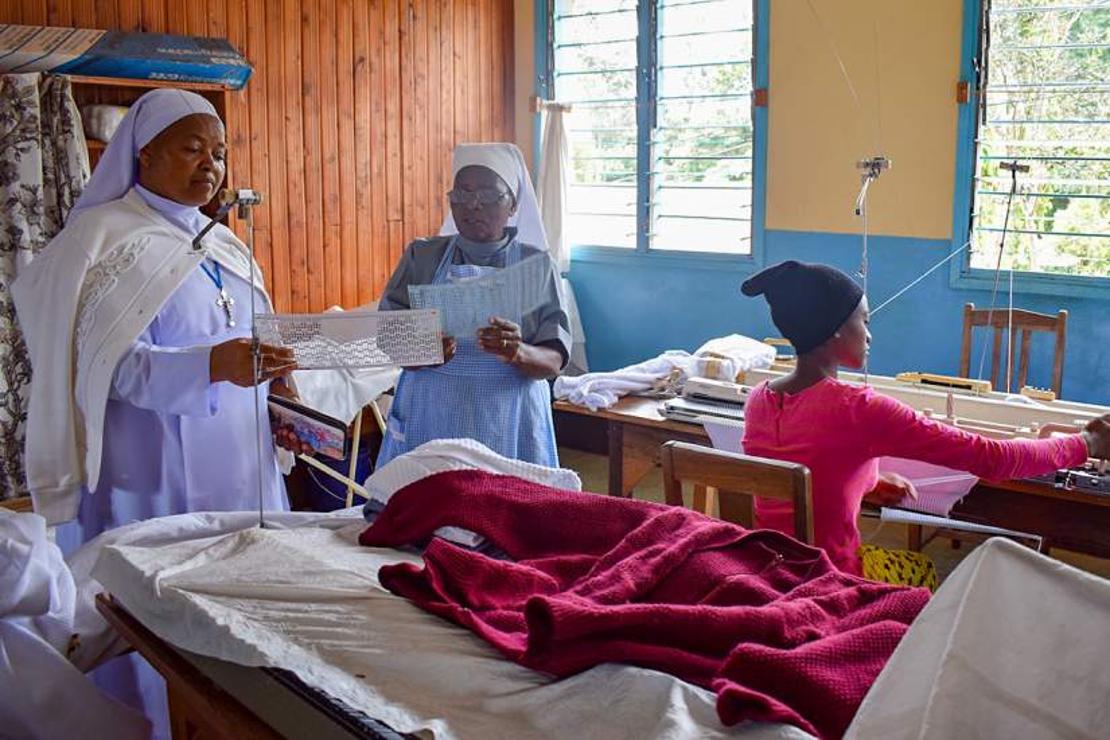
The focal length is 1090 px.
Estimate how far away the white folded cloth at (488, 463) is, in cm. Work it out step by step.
Edges: (365, 511), (581, 482)
True size ≈ 39.3 cm
Size in the image = √((581 − 365)² + (511 − 482)²) = 218 px
Depth = focal length × true size / size in the image = 1090 × 39.3 / 218 = 196.5 cm
